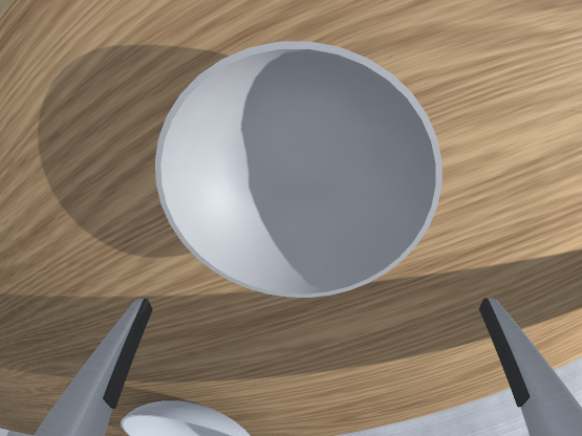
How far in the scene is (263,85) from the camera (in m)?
0.161

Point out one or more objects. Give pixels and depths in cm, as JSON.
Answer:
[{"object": "bowl", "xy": [298, 169], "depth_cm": 19.4}]

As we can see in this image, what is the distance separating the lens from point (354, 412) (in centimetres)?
36.3

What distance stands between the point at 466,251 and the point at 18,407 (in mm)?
888

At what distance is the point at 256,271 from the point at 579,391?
21.40 inches

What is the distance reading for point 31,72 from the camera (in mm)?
170

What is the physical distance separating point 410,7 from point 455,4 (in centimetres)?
2.4

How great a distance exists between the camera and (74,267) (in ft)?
0.850

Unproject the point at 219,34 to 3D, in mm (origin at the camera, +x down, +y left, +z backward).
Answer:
(-91, 37, -158)

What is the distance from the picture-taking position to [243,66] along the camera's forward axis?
5.44 inches

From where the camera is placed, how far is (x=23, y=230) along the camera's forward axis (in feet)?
0.793

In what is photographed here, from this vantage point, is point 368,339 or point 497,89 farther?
point 368,339

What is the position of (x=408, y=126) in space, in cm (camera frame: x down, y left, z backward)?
(-4.2, -5.2, -14.9)

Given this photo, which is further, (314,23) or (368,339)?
(368,339)

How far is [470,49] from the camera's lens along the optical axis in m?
0.151

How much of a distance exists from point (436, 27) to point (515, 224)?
14.3cm

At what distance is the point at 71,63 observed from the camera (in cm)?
16.7
